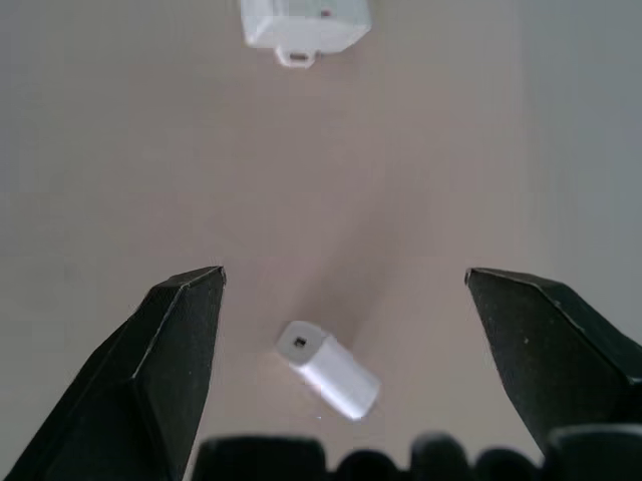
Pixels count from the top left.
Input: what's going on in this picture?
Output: a black gripper is over a pale surface with a small white block-like object between its fingers and another white object at the top edge.
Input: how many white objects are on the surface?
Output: two
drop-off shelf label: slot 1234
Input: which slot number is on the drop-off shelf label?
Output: the label says slot 1234.
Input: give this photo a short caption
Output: small white object between black gripper fingers
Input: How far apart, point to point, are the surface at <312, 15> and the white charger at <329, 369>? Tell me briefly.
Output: About 18.9 cm, straight-line.
